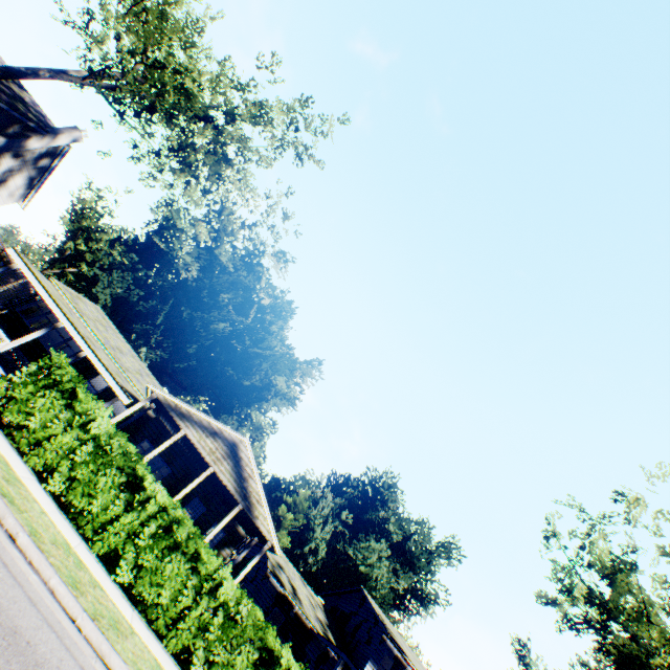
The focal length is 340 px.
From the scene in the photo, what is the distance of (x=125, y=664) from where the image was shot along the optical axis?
180 inches

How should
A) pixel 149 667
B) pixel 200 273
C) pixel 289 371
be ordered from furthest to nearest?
pixel 289 371 → pixel 200 273 → pixel 149 667

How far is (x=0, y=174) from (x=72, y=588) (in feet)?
111

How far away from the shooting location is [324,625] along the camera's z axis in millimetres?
24719

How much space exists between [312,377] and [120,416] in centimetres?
4082

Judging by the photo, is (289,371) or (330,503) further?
(289,371)

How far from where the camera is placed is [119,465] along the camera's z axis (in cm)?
810

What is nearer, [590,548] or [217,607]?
[217,607]

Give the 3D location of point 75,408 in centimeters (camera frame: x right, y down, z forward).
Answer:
(-626, 178, 809)

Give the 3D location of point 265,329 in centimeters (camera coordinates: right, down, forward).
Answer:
(-1115, -92, 5366)

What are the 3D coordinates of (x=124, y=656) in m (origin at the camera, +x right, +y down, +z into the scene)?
(-2.98, 4.55, 4.73)

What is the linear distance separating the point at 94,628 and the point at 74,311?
869 inches

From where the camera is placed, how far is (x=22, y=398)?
301 inches

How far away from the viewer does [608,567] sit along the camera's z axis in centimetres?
1989

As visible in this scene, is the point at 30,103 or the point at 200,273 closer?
the point at 30,103

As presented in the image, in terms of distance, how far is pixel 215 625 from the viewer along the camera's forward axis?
7703mm

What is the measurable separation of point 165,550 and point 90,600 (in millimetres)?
3017

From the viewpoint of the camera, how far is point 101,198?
42438 mm

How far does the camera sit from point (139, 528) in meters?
7.75

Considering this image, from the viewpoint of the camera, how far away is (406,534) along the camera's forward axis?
168 feet

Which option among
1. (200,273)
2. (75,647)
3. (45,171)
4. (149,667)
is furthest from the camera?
(200,273)

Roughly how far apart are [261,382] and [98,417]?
46.0m

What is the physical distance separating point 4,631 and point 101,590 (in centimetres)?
358
